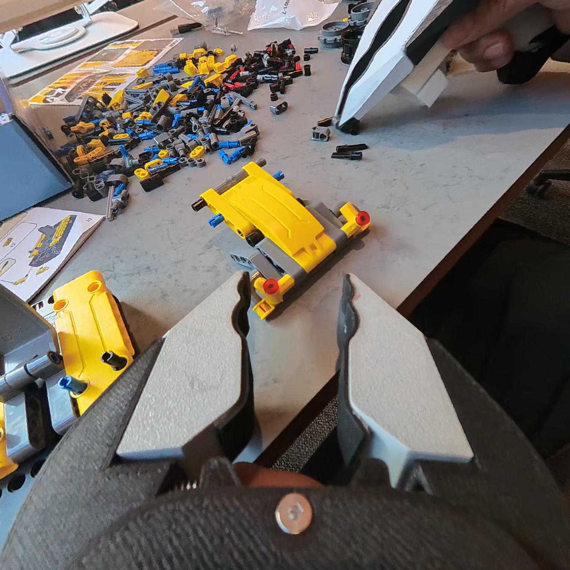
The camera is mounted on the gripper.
Q: Is pixel [0, 521] in excess of 5 cm from the lens? (yes/no)
A: Yes.
Q: Depth of pixel [99, 221] from the viewer? Reply in plain English.
A: In this image, the depth of pixel [99, 221] is roughly 23.2 cm.
Q: quick q: pixel [381, 0] under 50 cm from the cam? (yes/no)
A: Yes.
Q: Range to pixel [155, 92]? Reply in plain English.
A: From the lens, pixel [155, 92] is about 33.2 cm away.
